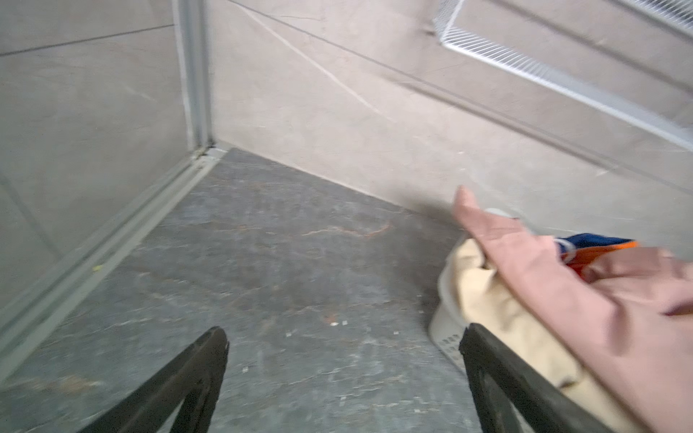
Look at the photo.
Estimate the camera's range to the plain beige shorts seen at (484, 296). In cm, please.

24.1cm

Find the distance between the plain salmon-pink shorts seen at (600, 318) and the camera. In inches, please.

7.9in

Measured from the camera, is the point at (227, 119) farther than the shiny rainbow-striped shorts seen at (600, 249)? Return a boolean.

true

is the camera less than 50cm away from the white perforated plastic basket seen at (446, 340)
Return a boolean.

true

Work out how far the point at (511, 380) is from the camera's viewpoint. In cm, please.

6.8cm

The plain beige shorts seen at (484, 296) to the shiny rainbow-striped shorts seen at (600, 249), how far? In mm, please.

227mm

